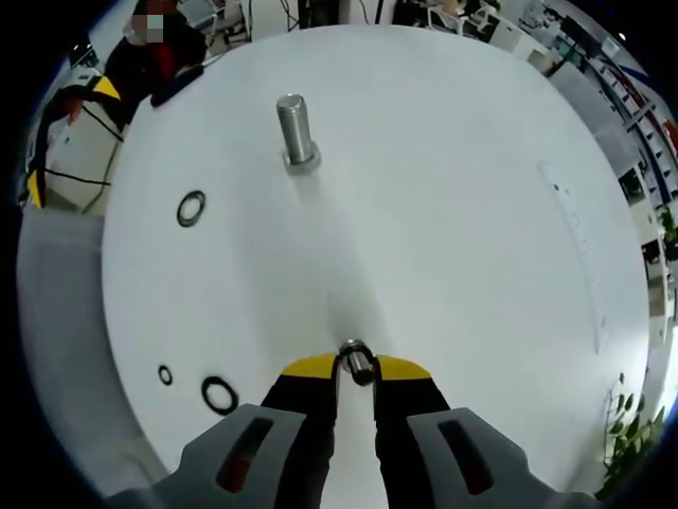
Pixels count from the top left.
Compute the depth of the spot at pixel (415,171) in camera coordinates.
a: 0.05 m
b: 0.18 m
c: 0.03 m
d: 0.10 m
b
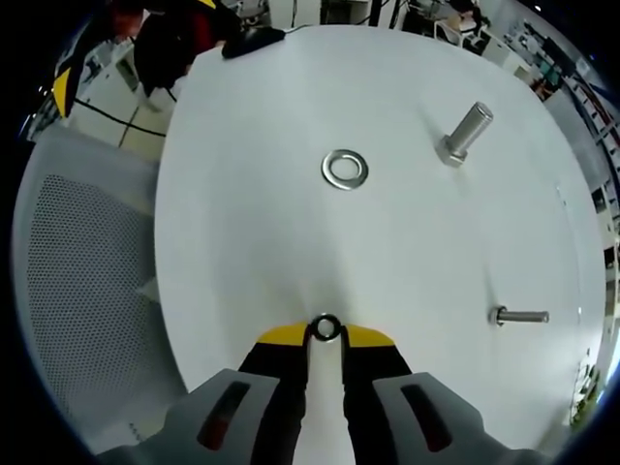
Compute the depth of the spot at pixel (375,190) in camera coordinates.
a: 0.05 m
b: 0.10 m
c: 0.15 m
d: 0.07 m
c
